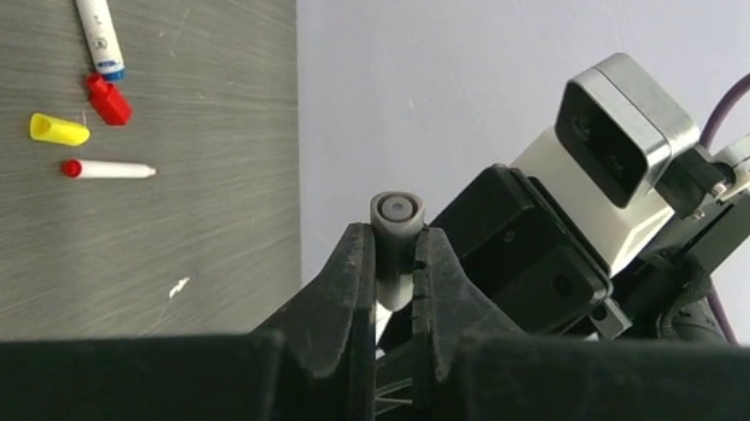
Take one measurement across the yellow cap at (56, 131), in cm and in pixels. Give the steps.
Real size ≈ 3.0 cm
Endpoints: (28, 124), (88, 139)
Apparent size = √((88 − 28)² + (139 − 124)²) = 62 px
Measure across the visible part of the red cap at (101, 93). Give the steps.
Real size ≈ 3.4 cm
Endpoints: (88, 76), (125, 125)
Apparent size = √((125 − 88)² + (125 − 76)²) = 61 px
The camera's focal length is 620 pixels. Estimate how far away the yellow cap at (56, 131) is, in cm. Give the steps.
Distance = focal length × real size / apparent size = 620 × 3.0 / 62 = 30.0 cm
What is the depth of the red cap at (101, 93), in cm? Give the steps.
Distance = focal length × real size / apparent size = 620 × 3.4 / 61 = 34.6 cm
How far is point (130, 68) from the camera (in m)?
0.384
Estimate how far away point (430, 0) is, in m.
0.708
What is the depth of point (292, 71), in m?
0.692
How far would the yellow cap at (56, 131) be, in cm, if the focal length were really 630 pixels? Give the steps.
Distance = focal length × real size / apparent size = 630 × 3.0 / 62 = 30.5 cm
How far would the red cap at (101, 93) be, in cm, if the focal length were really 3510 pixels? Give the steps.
Distance = focal length × real size / apparent size = 3510 × 3.4 / 61 = 195.6 cm
